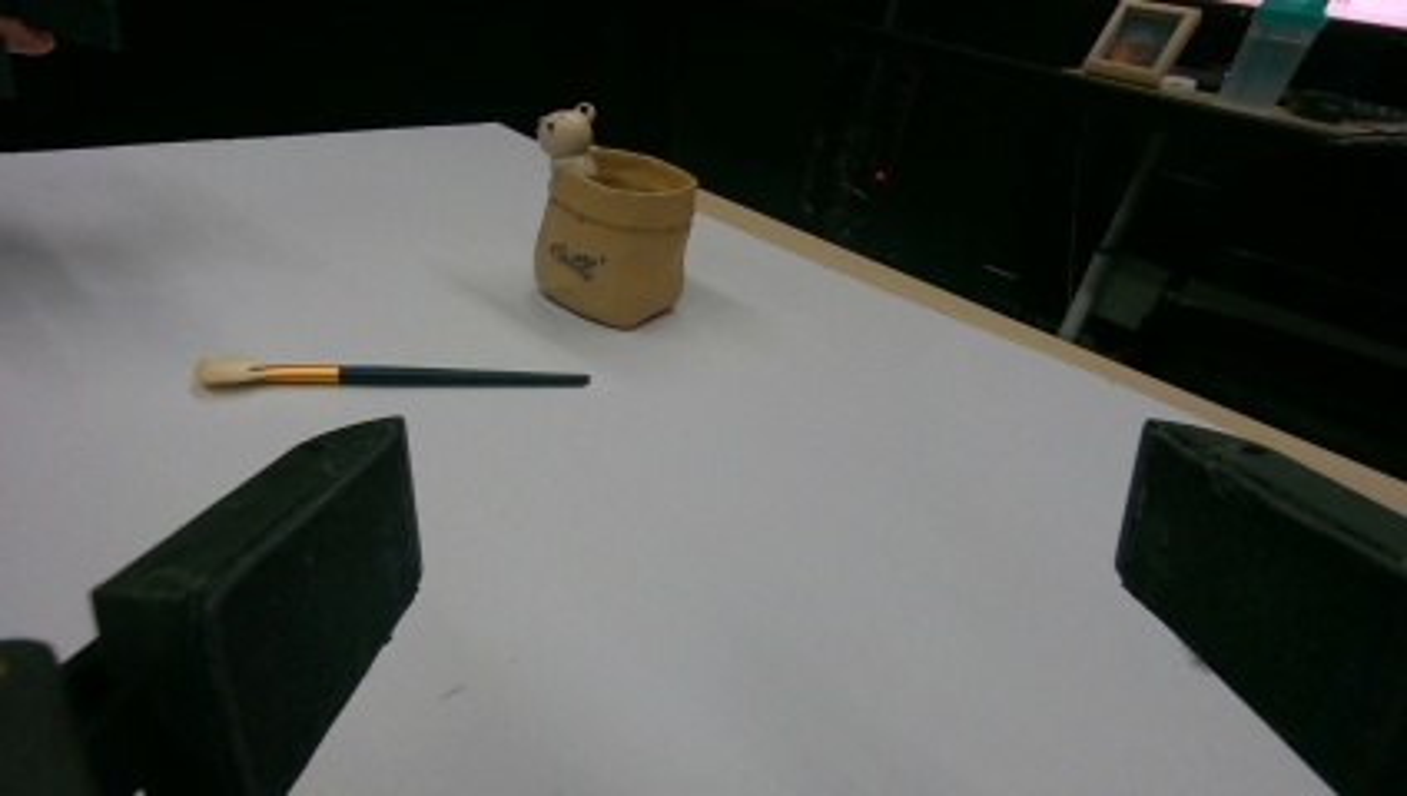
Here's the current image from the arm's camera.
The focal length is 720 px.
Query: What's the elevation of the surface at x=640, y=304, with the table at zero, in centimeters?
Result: 1.6
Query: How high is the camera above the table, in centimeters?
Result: 18.4
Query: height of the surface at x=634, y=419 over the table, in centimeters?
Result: 0.0
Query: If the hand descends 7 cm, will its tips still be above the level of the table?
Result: Yes.
